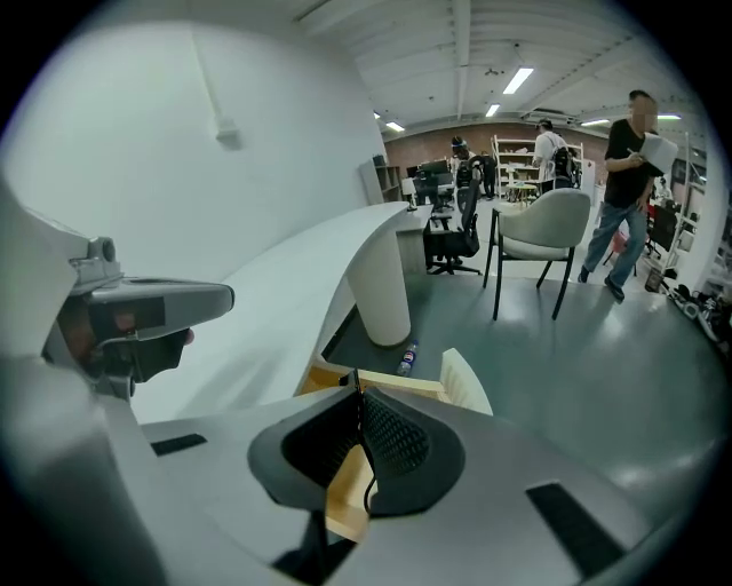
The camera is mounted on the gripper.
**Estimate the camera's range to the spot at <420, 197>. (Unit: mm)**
About 2997 mm

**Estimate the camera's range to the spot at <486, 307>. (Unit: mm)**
About 1045 mm

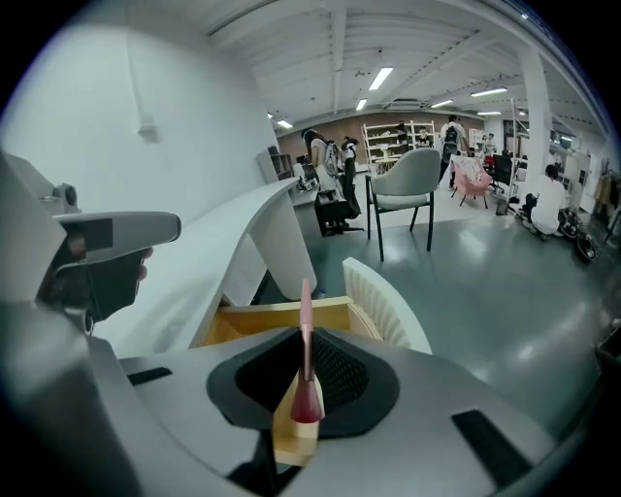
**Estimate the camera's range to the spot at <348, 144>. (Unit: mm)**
About 1351 mm

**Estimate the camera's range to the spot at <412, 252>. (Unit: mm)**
About 1087 mm

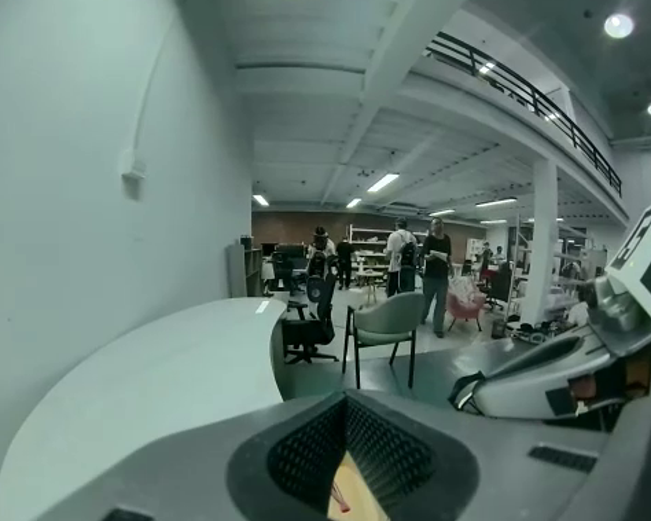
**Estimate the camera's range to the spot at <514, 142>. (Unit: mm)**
About 1736 mm

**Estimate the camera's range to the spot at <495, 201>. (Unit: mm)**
About 3829 mm

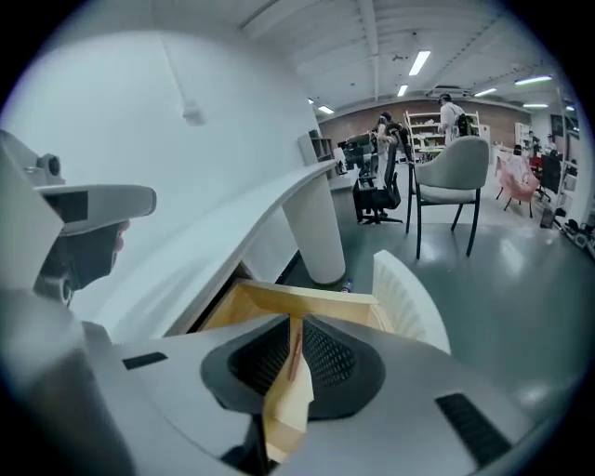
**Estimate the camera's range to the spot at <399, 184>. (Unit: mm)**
About 2556 mm

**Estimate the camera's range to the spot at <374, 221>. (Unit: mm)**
About 1694 mm

